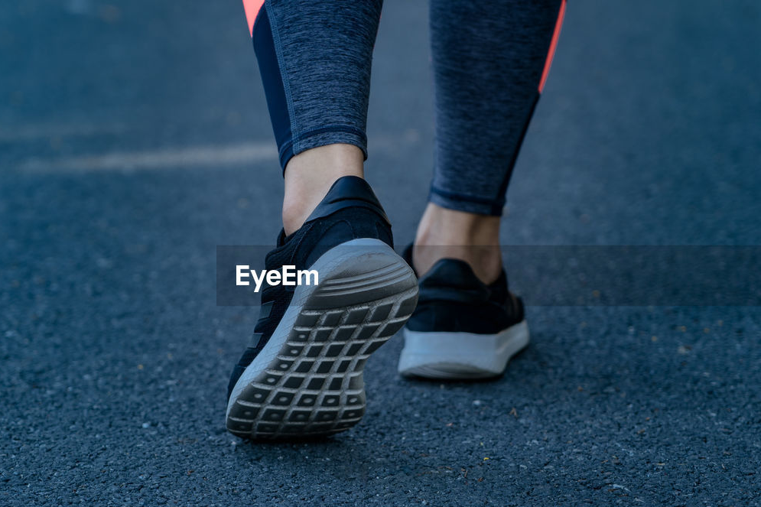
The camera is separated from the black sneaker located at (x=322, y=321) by 92.9 cm.
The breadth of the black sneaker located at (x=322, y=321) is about 8.8 cm.
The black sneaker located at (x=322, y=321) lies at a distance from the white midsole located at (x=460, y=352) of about 22.5 cm.
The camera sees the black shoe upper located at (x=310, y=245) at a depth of 93.3 cm.
